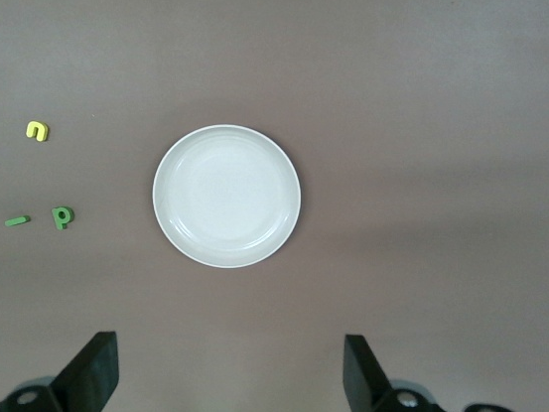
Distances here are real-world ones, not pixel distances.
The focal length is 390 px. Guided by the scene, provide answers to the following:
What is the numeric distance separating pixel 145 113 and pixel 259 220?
21.1cm

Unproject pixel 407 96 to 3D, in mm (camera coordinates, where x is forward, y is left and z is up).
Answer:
(504, -173, 142)

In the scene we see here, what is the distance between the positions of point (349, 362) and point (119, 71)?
1.557 feet

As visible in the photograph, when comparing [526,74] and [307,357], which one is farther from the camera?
[307,357]

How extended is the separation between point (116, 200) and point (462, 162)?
480 mm

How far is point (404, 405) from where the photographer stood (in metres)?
0.103

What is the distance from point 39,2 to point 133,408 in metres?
0.618

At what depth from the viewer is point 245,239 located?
0.548 metres

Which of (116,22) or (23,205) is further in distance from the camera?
(23,205)

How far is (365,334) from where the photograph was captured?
59.6 cm

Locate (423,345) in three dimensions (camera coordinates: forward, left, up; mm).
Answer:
(603, -231, -217)

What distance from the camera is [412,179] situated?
0.533 meters

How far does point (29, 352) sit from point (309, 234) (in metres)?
0.485

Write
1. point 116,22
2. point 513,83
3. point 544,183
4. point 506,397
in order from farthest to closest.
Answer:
point 506,397 → point 544,183 → point 513,83 → point 116,22

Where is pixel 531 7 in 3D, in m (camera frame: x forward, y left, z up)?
(0.479, -0.316, 0.244)

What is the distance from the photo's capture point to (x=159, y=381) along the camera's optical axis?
61.5 centimetres

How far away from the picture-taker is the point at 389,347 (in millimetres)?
604

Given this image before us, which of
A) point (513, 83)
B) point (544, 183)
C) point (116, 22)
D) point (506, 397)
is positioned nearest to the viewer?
point (116, 22)

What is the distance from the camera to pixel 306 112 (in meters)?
0.506

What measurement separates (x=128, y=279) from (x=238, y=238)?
17.9 cm

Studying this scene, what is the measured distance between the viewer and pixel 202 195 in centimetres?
53.0

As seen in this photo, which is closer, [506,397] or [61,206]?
[61,206]

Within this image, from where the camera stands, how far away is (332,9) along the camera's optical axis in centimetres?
47.3
